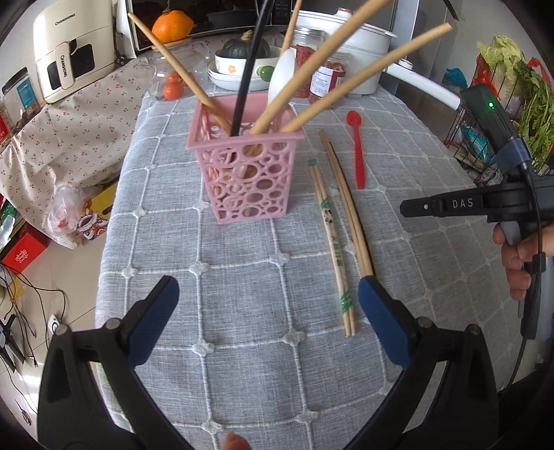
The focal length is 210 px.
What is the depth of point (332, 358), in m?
0.134
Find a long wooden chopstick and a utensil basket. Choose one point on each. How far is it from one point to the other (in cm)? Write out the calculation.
Long wooden chopstick: pixel (162, 49), depth ≈ 11.6 cm
Utensil basket: pixel (247, 172), depth ≈ 15.4 cm
Difference across the image ≈ 12.5 cm
Depth difference = 15.4 − 11.6 = 3.8 cm
Total distance = √(difference across the image² + depth difference²) = √(12.5² + 3.8²) = 13.1 cm
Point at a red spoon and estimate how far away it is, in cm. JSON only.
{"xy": [353, 117], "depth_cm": 31.5}
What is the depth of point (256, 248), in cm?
19.0
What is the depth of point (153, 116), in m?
0.314
